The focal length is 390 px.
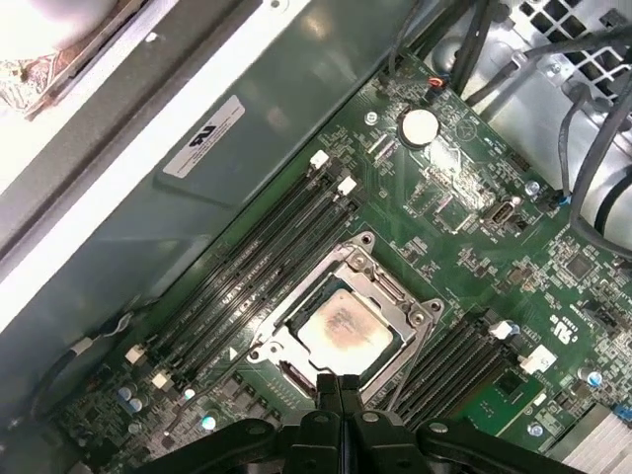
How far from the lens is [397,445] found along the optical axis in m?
0.10

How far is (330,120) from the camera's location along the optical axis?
0.23 metres

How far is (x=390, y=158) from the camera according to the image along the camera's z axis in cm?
22.5

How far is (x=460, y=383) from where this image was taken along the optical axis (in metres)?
0.22

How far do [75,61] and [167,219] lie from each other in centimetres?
17.7

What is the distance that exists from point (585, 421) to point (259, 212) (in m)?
0.22

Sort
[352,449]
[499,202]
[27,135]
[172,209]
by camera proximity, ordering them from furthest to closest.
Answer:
[27,135], [499,202], [172,209], [352,449]

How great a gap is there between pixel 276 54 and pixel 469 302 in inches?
6.97

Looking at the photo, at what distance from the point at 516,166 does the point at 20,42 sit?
0.31 metres

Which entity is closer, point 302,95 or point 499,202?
point 302,95

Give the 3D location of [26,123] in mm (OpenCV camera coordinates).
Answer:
(-186, -76, 250)

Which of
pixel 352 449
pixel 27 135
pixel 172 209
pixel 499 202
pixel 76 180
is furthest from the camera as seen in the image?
pixel 27 135

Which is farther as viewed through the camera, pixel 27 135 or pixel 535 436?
pixel 27 135

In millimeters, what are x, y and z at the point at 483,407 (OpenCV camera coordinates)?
(92, 90, 210)

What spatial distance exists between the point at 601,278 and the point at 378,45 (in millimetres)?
183

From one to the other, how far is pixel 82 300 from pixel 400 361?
0.17m

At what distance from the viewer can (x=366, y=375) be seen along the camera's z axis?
225mm

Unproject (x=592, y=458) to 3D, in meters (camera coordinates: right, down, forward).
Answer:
(0.157, 0.122, 0.218)

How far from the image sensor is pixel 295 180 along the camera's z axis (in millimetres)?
225

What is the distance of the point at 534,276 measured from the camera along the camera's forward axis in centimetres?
22.6

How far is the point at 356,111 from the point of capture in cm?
22.5

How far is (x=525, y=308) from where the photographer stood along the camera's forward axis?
22.6 cm

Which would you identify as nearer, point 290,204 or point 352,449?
point 352,449
